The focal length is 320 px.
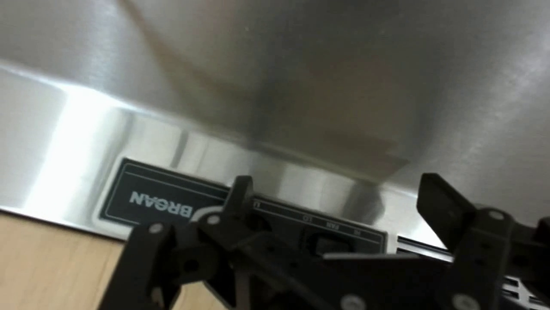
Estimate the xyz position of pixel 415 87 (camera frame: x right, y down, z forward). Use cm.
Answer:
(5.8, -2.8, 13.2)

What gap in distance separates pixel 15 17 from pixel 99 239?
10.5 cm

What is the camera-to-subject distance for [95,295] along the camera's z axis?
0.465 ft

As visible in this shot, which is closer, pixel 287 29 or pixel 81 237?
pixel 287 29

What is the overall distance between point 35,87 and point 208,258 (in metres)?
0.130

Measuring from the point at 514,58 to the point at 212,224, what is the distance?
0.123m

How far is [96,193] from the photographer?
153 mm

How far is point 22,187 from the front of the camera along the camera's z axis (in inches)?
5.78

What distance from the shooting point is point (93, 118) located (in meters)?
0.162

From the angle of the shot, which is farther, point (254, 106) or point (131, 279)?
point (254, 106)

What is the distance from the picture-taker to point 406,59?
12.2 cm

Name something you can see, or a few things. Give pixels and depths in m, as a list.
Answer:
- fan rocker switch (333, 245): 0.167 m

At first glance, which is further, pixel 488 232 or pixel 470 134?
pixel 470 134

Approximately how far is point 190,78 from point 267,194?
0.071 meters

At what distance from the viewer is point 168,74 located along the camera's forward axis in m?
0.148

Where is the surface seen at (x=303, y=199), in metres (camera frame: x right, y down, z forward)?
(0.015, 0.024, 0.174)

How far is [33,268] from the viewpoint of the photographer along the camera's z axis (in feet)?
0.456

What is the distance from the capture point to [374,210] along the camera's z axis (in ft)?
0.596
